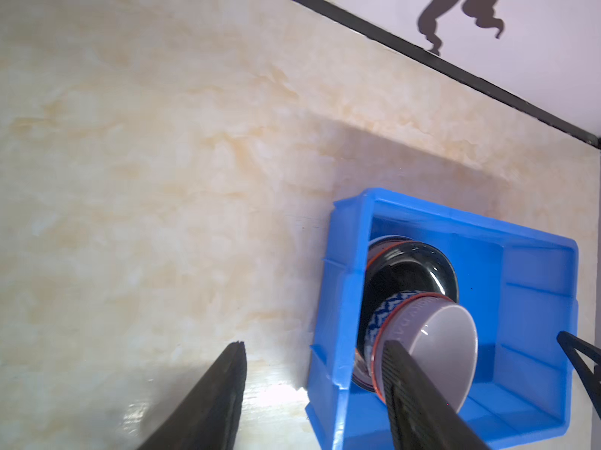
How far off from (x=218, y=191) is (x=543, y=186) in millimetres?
606

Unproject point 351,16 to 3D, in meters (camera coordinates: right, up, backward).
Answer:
(0.073, 0.278, -0.347)

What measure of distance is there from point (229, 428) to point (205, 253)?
210 mm

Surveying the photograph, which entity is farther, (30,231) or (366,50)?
(366,50)

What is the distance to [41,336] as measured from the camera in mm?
233

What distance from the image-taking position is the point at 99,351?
9.73 inches

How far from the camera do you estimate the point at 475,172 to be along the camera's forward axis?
16.36 inches

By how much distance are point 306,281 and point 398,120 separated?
25.5 cm

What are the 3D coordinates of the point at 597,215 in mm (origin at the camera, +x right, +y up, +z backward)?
(679, 21, -547)

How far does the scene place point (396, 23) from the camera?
360mm

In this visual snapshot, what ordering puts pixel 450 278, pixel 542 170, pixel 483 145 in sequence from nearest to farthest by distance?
1. pixel 450 278
2. pixel 483 145
3. pixel 542 170

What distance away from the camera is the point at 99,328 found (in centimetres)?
24.7

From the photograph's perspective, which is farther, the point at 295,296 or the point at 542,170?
the point at 542,170

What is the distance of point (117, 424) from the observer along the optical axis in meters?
0.25

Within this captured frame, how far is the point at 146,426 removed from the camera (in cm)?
25.9

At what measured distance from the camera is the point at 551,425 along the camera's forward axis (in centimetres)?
32.7

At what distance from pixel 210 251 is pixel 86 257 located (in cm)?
10.7
